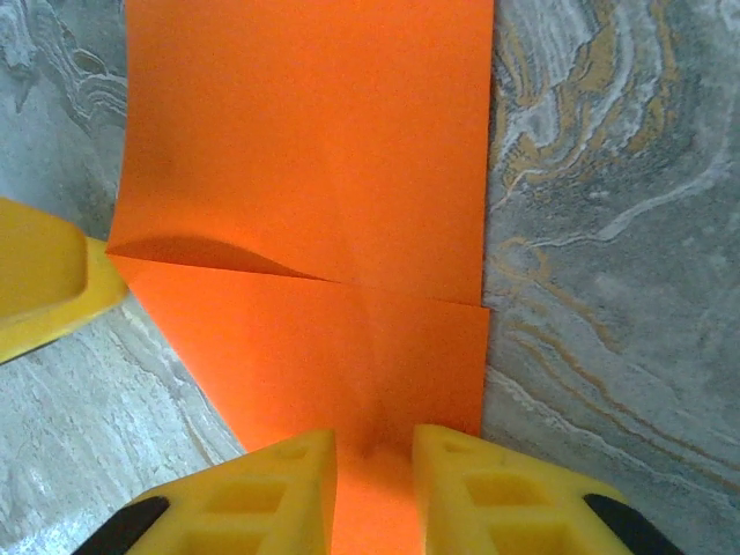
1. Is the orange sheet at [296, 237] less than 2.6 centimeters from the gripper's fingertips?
no
